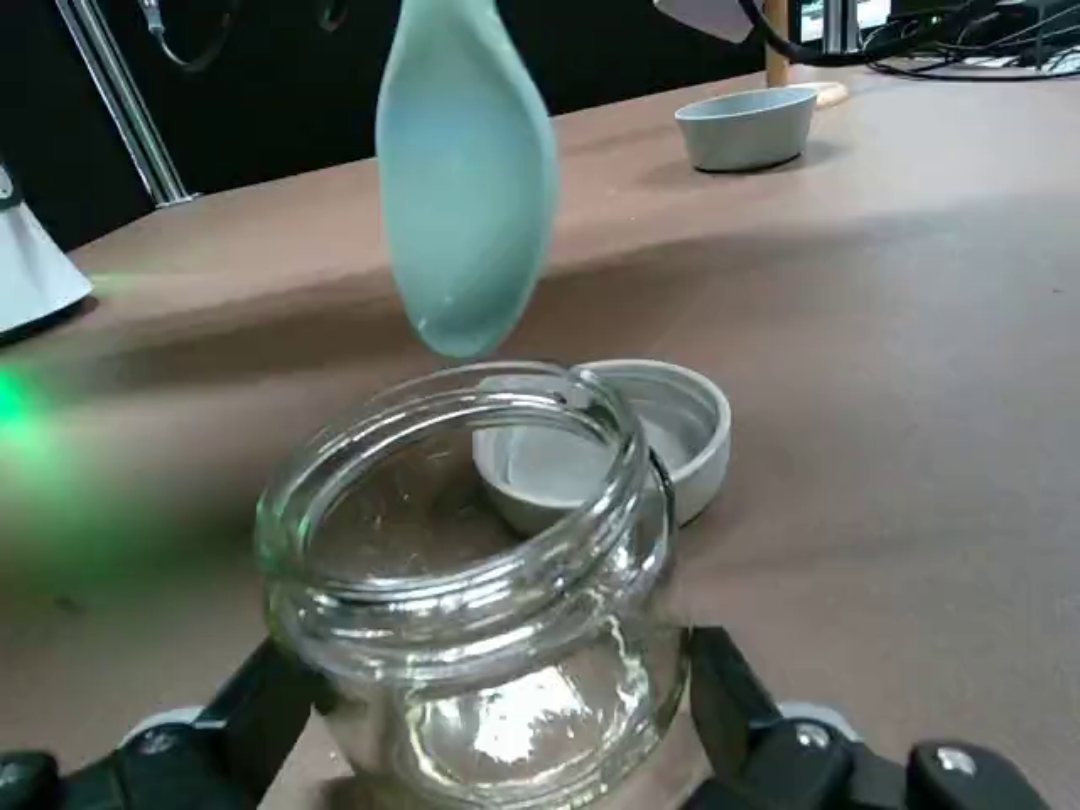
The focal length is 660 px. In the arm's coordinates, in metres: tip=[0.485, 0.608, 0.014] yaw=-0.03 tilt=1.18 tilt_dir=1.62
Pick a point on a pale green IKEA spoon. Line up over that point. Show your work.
Pale green IKEA spoon: pixel (463, 186)
Going straight down, the gripper lands at: (520, 678)
Gap right in the picture ≈ -0.002 m
Gap up in the picture ≈ 0.115 m
Picture right, in the arm's axes = (cos(yaw), sin(yaw)) = (cos(-0.03), sin(-0.03)) = (1.000, -0.030)
Picture up, in the arm's axes = (-sin(yaw), cos(yaw)) = (0.030, 1.000)
Move = gap right × picture right + gap up × picture up = -0.002 × (1.000, -0.030) + 0.115 × (0.030, 1.000) = (0.001, 0.115) m
Goal = tip + move = (0.485, 0.608) + (0.001, 0.115) = (0.486, 0.723) m
Length of the move = √(0.001² + 0.115²) = 0.115 m
Already lined up (within 0.02 m)? 0.115 ≥ 0.02, so no
